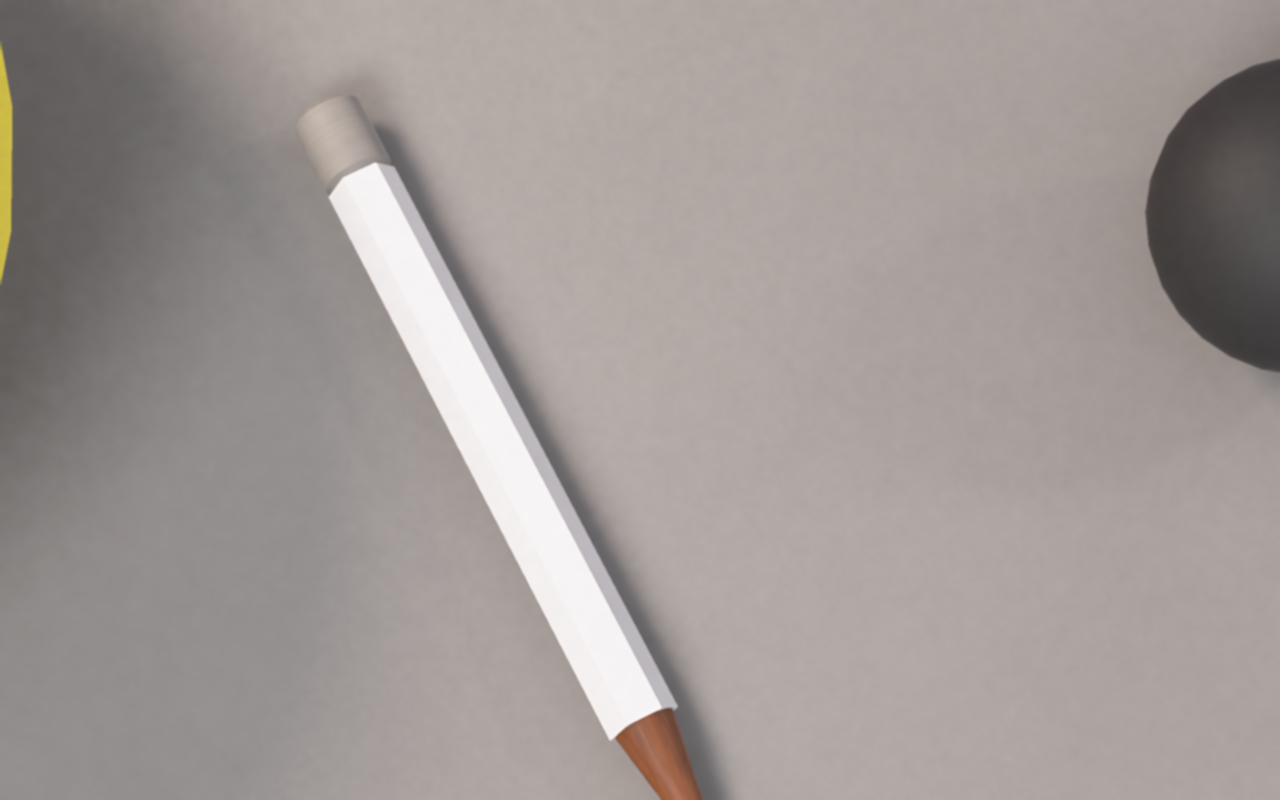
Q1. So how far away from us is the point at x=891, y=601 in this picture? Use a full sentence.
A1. Looking through the camera, the point at x=891, y=601 is about 484 millimeters away.

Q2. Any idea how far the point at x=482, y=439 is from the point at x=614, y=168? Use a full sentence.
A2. The segment joining the point at x=482, y=439 and the point at x=614, y=168 has a length of 48 millimeters.

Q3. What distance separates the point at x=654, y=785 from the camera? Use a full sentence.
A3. The photo places the point at x=654, y=785 at a depth of 470 millimeters.

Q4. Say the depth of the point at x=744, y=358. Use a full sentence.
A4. The point at x=744, y=358 has a depth from the camera of 495 millimeters.

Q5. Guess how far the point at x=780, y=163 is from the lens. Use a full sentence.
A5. The range from the camera to the point at x=780, y=163 is 504 millimeters.

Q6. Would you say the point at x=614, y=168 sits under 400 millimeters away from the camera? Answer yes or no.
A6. no

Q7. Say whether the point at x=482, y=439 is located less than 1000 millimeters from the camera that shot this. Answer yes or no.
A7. yes

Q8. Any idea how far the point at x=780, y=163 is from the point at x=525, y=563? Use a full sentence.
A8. Between the point at x=780, y=163 and the point at x=525, y=563, the distance is 70 millimeters.

